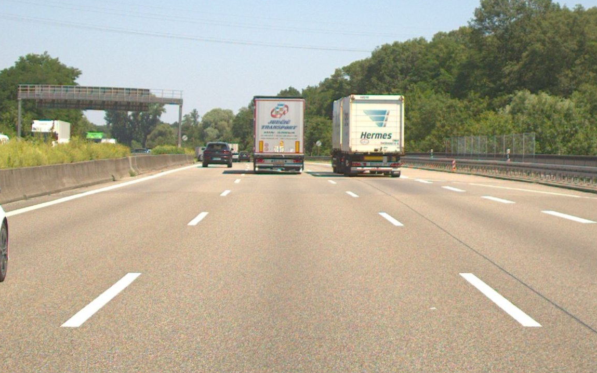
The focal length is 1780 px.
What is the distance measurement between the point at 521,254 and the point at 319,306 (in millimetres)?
8457

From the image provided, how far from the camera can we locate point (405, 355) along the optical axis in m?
12.8

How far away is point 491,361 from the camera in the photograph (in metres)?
12.6

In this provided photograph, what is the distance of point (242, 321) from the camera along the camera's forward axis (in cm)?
1515

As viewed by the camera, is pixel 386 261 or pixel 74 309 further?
pixel 386 261

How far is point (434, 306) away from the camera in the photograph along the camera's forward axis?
1658cm

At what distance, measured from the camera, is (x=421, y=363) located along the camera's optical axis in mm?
12351

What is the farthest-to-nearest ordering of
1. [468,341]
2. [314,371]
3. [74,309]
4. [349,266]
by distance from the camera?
[349,266] > [74,309] > [468,341] > [314,371]

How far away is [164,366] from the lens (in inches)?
477

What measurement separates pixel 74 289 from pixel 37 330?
12.9 ft

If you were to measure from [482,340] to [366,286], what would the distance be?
4912 millimetres

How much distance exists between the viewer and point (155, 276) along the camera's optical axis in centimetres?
2017

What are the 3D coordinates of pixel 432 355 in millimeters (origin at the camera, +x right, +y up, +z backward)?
(960, -1206, -12785)

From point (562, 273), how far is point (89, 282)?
5573 millimetres

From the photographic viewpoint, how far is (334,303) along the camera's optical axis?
1682 centimetres

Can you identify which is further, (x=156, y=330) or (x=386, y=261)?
(x=386, y=261)

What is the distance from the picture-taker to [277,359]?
1249 centimetres

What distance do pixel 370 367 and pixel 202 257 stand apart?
37.5 feet

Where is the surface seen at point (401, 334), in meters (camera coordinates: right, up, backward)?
(0.82, -1.17, -14.20)

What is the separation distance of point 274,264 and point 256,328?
753cm

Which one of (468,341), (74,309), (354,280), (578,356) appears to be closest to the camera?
(578,356)

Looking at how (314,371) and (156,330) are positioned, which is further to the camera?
(156,330)

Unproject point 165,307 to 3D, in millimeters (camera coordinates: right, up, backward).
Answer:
(-1211, -1097, -16235)
